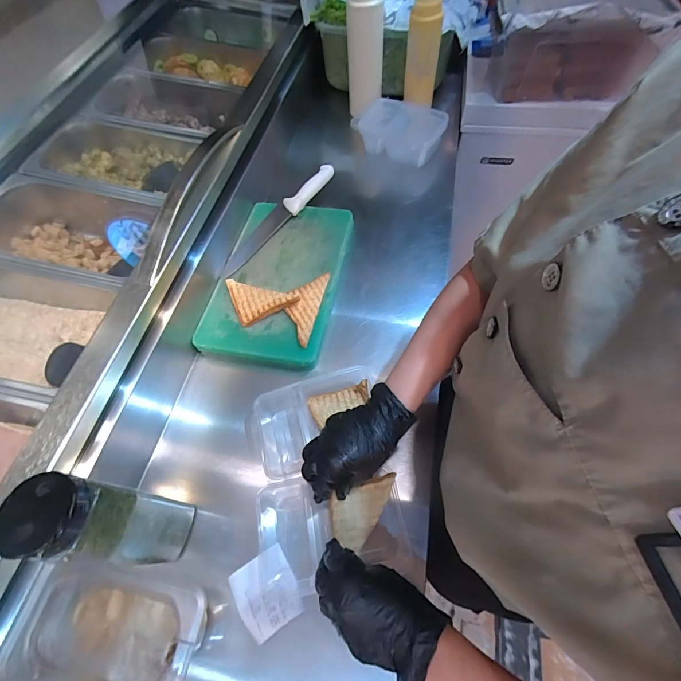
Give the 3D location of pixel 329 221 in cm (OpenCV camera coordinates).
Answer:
(-2.0, -22.4, 68.0)

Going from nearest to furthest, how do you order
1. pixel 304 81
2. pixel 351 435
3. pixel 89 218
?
pixel 351 435
pixel 89 218
pixel 304 81

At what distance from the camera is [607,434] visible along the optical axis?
0.177m

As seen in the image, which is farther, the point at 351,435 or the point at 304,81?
the point at 304,81

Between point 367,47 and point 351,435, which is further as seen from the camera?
point 367,47

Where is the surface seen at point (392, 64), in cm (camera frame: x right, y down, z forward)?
(12.4, -66.2, 86.7)

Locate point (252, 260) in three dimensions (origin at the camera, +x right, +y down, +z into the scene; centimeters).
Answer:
(-15.6, -14.2, 64.1)

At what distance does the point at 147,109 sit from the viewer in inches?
31.13

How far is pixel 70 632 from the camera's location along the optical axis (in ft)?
1.182

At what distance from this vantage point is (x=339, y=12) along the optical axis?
32.51 inches

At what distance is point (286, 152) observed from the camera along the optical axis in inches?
39.66

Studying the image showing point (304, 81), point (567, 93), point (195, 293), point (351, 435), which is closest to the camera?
point (351, 435)

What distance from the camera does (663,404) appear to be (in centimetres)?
15.5

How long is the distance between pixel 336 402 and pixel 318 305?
6.20 inches

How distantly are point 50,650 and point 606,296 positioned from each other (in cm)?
54.4

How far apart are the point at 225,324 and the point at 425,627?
0.462m

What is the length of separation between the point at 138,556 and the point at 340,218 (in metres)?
0.588

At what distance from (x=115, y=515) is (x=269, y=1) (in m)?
1.138

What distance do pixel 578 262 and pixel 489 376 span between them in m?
0.093

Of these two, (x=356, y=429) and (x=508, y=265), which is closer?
(x=508, y=265)

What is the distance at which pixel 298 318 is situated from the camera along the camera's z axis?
0.558 m

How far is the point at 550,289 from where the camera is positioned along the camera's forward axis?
22.3cm

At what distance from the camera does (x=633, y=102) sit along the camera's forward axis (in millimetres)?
198
